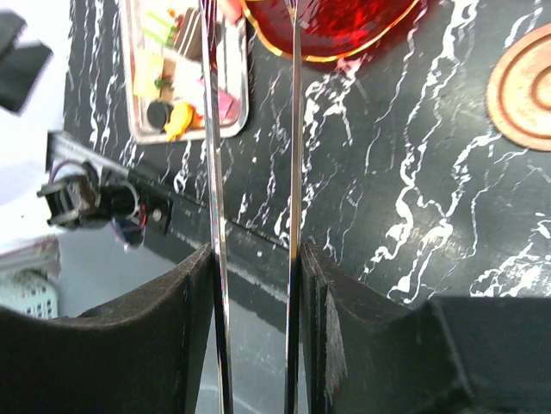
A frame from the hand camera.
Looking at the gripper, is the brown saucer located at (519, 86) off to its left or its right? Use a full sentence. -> The brown saucer located at (519, 86) lies to the gripper's right.
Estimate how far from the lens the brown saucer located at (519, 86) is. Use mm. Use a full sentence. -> The brown saucer located at (519, 86) is at a depth of 304 mm.
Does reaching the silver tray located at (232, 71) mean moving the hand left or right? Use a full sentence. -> To center on the silver tray located at (232, 71), the arm must translate left.
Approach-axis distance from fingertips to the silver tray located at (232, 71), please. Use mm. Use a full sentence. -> Moving straight along its axis, the tool tip reaches the level of the silver tray located at (232, 71) after 372 mm.
